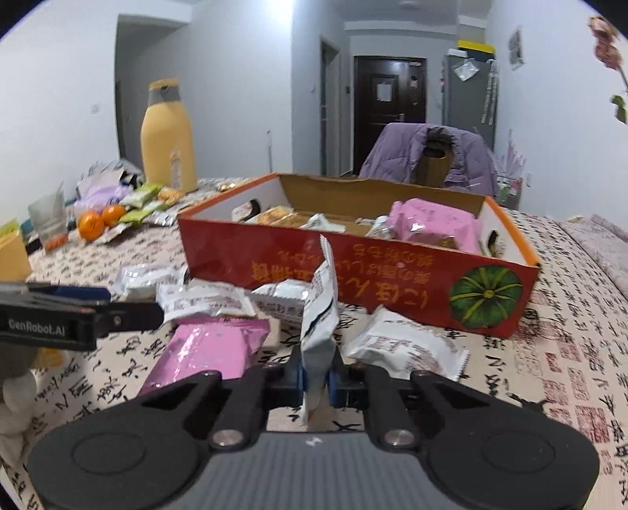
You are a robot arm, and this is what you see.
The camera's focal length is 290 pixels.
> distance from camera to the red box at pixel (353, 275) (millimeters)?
Around 227mm.
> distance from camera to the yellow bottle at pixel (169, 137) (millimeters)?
Around 573mm.
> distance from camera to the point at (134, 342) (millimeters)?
Around 209mm.
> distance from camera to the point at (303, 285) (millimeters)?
Around 217mm.
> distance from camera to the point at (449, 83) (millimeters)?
Around 2180mm.
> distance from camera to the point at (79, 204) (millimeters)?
Around 465mm.
